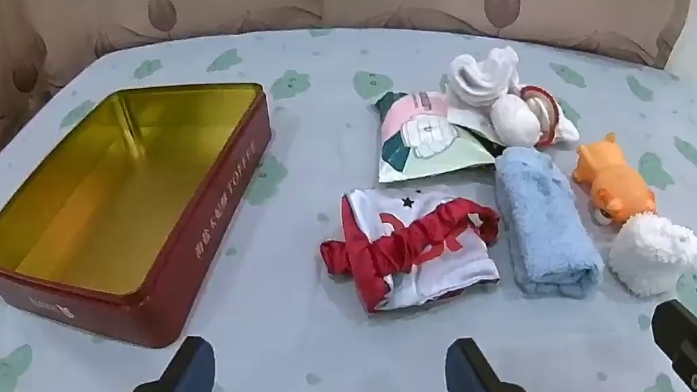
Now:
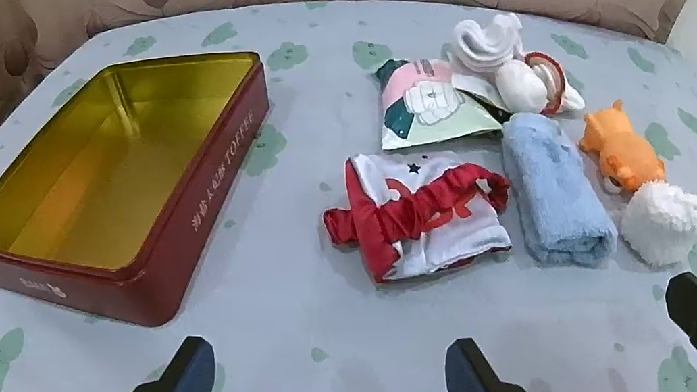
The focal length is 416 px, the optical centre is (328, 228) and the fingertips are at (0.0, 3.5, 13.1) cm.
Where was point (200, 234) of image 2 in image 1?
[203, 261]
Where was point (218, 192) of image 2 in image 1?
[220, 221]
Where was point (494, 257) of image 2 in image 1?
[482, 289]
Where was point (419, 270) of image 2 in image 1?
[410, 301]
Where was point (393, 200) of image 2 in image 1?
[384, 236]
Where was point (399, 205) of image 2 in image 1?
[391, 240]
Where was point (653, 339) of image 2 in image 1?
[636, 368]
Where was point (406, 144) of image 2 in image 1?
[402, 178]
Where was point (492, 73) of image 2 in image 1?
[487, 107]
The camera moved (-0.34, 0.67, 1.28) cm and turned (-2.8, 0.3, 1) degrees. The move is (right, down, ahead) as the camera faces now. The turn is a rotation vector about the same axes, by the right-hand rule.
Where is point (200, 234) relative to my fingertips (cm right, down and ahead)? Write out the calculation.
Match in image 1: (203, 261)
Lens distortion: small
With the camera's turn undone = (203, 261) rotated by (2.8, -0.3, -1) degrees = (201, 243)
Shift in y = 243 - 234 = 9 px, too small to triangulate
Depth by eye ≈ 24.5 cm
Right of the camera ≈ -7.8 cm
Down from the camera ≈ 0.4 cm
From the fingertips = (right, down, depth) - fingertips = (-7.8, 0.4, 24.5) - (0.0, 3.5, 13.1) = (-7.8, -3.1, 11.4) cm
Is that point where the fingertips would close? no
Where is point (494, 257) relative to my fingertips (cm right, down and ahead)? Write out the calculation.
Match in image 1: (482, 289)
Lens distortion: small
With the camera's turn undone = (482, 289) rotated by (2.8, -0.3, -1) degrees = (480, 266)
Shift in x = 480 - 494 = -14 px
Pixels from centre = 480 - 328 = 152 px
Depth = (focal length × move right - pixels from centre × move ahead) / shift = (416 × (-0.34) - 152 × 1.28) / (-14) = (-141.44 - 194.56) / (-14) = -336 / (-14) = 24.0 cm
Right of the camera ≈ 10.1 cm
Down from the camera ≈ 1.8 cm
From the fingertips = (right, down, depth) - fingertips = (10.1, 1.8, 24.0) - (0.0, 3.5, 13.1) = (10.1, -1.7, 10.9) cm
Is that point where the fingertips would close? no
